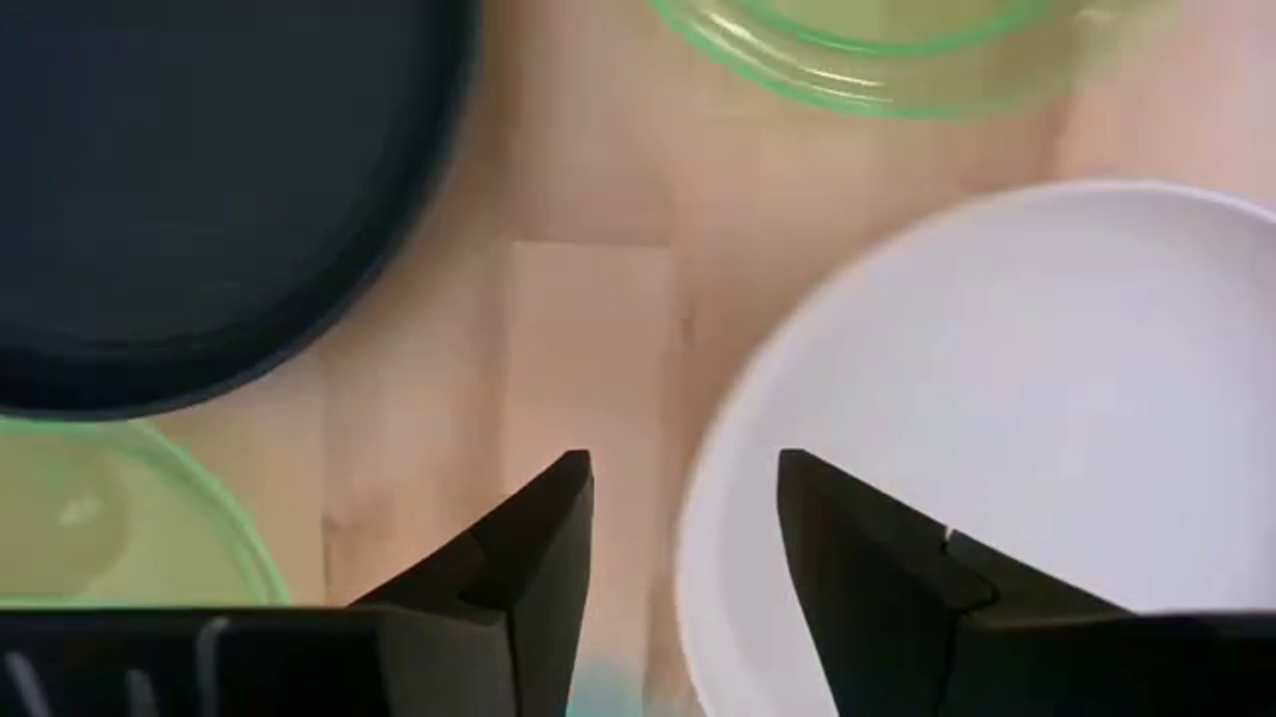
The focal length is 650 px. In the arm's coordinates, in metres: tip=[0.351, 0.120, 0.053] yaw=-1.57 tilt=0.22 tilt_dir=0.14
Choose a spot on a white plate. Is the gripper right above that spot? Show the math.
White plate: at (997, 439)
Going straight down, the gripper lands at: (684, 402)
Gap right in the image ~ 0.081 m
Gap up in the image ~ -0.009 m
Image right, in the arm's axes = (cos(yaw), sin(yaw)) = (cos(-1.57), sin(-1.57)) = (0.001, -1.000)
Image up, in the arm's axes = (-sin(yaw), cos(yaw)) = (1.000, 0.001)
Move = gap right * image right + gap up * image up = 0.081 * (0.001, -1.000) + (-0.009) * (1.000, 0.001) = (-0.009, -0.081) m
Goal = tip + move = (0.351, 0.120) + (-0.009, -0.081) = (0.342, 0.039) m
Length of the move = sqrt((-0.009)**2 + (-0.081)**2) = 0.081 m
Lined up (within 0.02 m)? 0.081 >= 0.02, so no
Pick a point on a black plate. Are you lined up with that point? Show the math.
Black plate: at (200, 180)
Going straight down, the gripper lands at: (684, 402)
Gap right in the image ~ -0.117 m
Gap up in the image ~ 0.055 m
Image right, in the arm's axes = (cos(yaw), sin(yaw)) = (cos(-1.57), sin(-1.57)) = (0.001, -1.000)
Image up, in the arm's axes = (-sin(yaw), cos(yaw)) = (1.000, 0.001)
Move = gap right * image right + gap up * image up = -0.117 * (0.001, -1.000) + 0.055 * (1.000, 0.001) = (0.055, 0.117) m
Goal = tip + move = (0.351, 0.120) + (0.055, 0.117) = (0.406, 0.237) m
Length of the move = sqrt(0.055**2 + 0.117**2) = 0.129 m
Lined up (within 0.02 m)? 0.129 >= 0.02, so no
